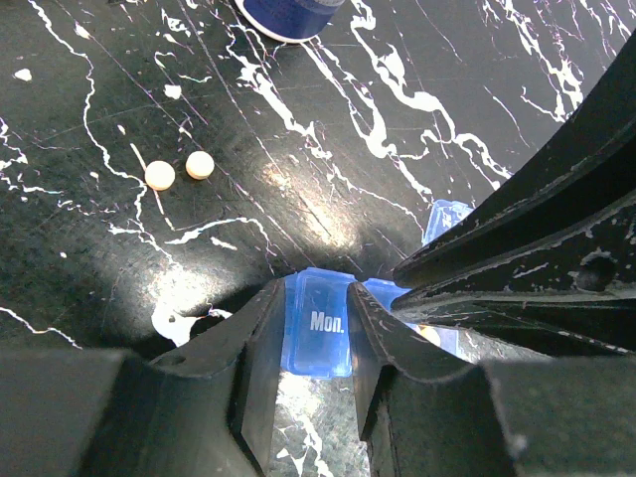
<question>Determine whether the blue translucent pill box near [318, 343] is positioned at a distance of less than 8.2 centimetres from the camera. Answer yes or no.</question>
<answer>No</answer>
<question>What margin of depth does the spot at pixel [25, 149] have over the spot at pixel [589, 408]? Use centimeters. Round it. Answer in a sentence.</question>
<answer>The offset in depth of the spot at pixel [25, 149] relative to the spot at pixel [589, 408] is 10 centimetres.</answer>
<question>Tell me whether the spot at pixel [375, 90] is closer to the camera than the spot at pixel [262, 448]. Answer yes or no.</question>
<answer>No</answer>
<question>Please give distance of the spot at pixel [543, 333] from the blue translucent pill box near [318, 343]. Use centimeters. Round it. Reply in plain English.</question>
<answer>Straight-line distance, the spot at pixel [543, 333] to the blue translucent pill box near [318, 343]: 7 centimetres.</answer>
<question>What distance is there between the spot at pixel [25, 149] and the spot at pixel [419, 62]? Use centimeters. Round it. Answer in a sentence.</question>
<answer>The real-world distance between the spot at pixel [25, 149] and the spot at pixel [419, 62] is approximately 20 centimetres.</answer>
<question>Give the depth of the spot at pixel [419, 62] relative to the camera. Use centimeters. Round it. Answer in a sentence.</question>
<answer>Measured from the camera, the spot at pixel [419, 62] is 23 centimetres away.</answer>
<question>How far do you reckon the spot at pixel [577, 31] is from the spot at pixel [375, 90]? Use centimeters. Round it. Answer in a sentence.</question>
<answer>The direct distance between the spot at pixel [577, 31] and the spot at pixel [375, 90] works out to 24 centimetres.</answer>
